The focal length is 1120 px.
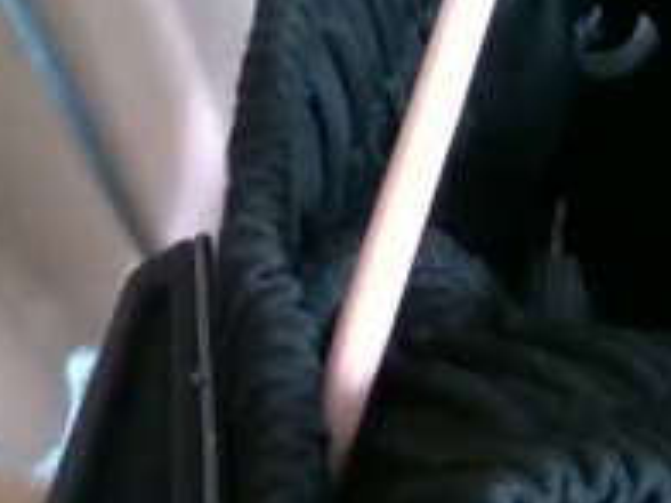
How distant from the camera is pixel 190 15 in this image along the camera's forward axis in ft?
3.16

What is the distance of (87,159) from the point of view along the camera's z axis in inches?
37.28

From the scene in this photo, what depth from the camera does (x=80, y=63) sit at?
0.85 metres

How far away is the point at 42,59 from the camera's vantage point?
2.710 feet

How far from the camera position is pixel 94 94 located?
34.96 inches
